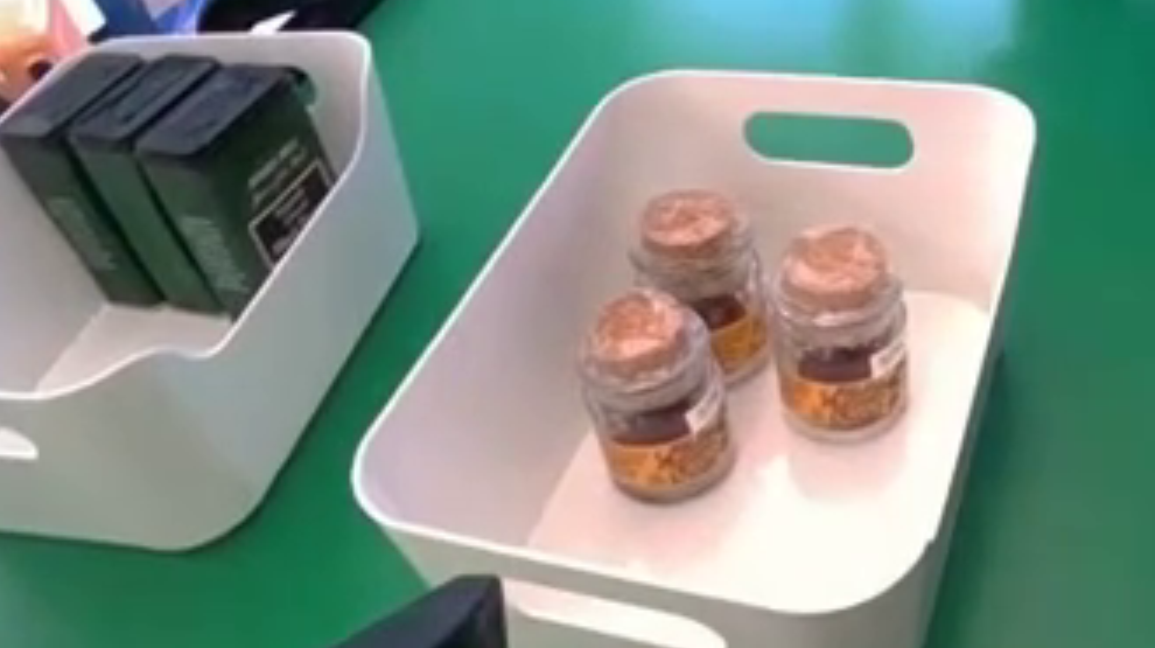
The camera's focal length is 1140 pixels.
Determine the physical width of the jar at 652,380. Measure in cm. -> around 3.8 cm
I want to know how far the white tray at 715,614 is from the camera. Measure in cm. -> around 24.1 cm
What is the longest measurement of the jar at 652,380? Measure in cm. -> around 6.3 cm
